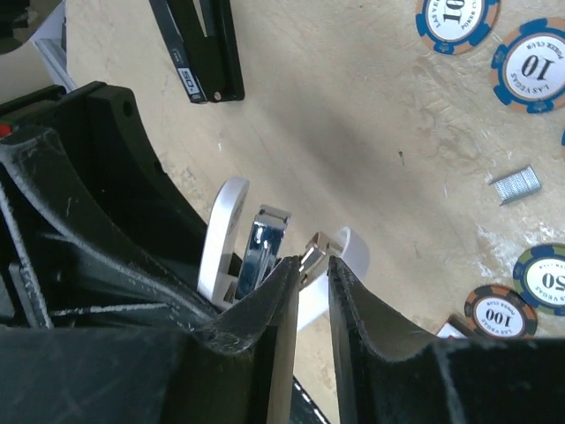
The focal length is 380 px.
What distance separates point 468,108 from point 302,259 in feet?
0.380

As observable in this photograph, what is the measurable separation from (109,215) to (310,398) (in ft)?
0.968

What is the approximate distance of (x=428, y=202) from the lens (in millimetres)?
224

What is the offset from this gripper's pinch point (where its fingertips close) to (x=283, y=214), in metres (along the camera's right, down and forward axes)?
(-0.010, -0.027, 0.023)

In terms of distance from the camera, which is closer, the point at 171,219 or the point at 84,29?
the point at 171,219

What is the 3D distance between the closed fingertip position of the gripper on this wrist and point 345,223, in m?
0.135

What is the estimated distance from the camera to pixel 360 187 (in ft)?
0.839

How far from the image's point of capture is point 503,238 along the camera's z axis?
0.651 feet

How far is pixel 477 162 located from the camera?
0.642ft

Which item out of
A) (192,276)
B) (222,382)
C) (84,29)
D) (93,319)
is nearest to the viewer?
(222,382)

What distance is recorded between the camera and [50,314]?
167mm

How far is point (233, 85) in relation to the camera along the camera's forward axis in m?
0.298

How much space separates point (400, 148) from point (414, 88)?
35mm

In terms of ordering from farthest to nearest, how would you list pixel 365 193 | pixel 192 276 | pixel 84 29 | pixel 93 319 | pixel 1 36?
pixel 84 29
pixel 365 193
pixel 192 276
pixel 93 319
pixel 1 36

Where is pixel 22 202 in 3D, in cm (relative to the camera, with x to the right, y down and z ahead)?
(-9.2, -0.3, 14.2)

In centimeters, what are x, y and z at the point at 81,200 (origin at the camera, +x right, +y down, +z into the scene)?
(-7.6, -0.4, 15.1)

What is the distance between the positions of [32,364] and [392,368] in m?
0.034

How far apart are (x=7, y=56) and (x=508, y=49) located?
20.7 centimetres

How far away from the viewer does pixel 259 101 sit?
11.63 inches

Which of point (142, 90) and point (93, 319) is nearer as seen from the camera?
point (93, 319)

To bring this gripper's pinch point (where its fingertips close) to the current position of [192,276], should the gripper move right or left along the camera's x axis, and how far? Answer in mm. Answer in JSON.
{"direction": "left", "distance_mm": 59}

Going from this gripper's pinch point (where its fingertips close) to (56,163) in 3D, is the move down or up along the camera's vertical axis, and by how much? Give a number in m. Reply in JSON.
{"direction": "up", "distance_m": 0.045}

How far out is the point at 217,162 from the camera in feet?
1.187

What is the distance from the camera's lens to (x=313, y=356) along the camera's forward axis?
362mm

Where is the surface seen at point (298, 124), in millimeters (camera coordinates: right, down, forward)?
(12, -63, 276)

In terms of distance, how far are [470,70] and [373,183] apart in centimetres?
8.9

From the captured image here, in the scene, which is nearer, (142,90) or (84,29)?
(142,90)
